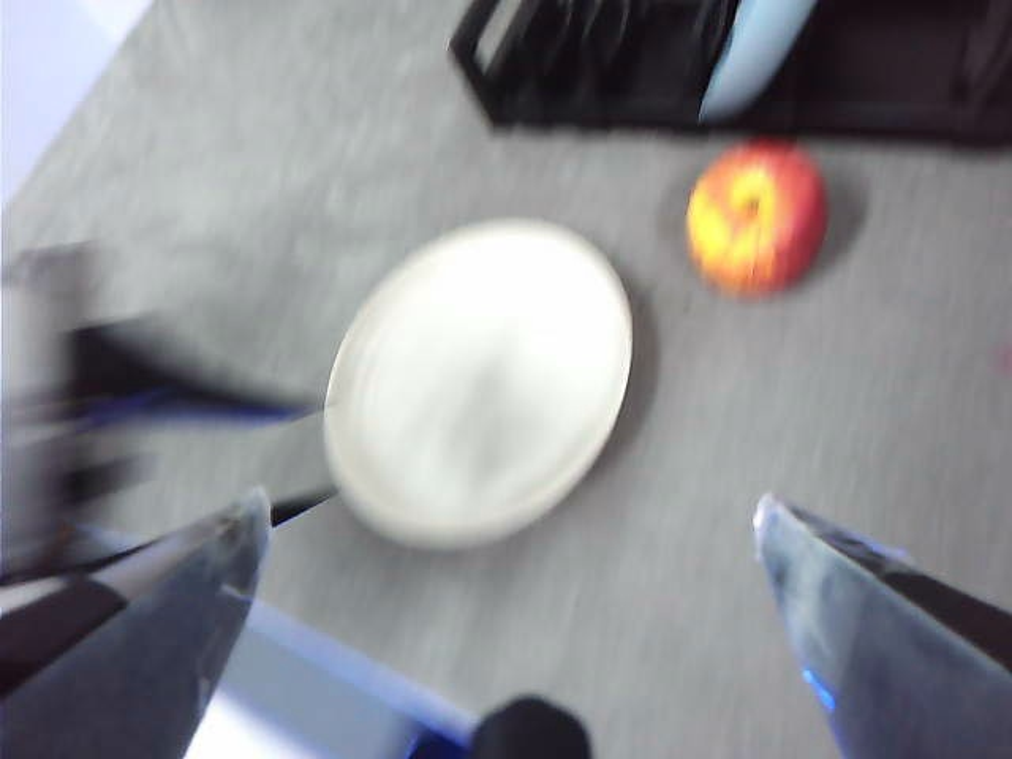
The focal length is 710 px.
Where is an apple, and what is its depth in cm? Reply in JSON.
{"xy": [756, 204], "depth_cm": 36.1}
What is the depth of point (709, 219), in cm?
36.3
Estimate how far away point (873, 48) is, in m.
0.439
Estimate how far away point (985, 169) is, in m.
0.385
